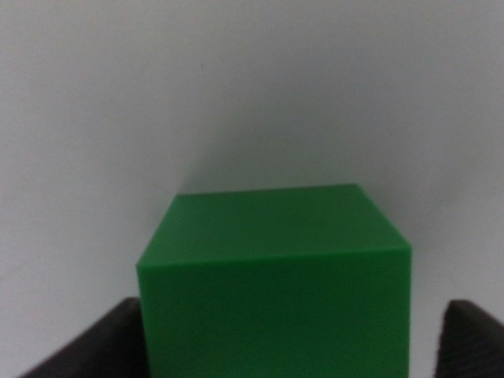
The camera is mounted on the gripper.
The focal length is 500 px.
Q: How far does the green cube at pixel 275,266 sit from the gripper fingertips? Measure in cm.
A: 3.1 cm
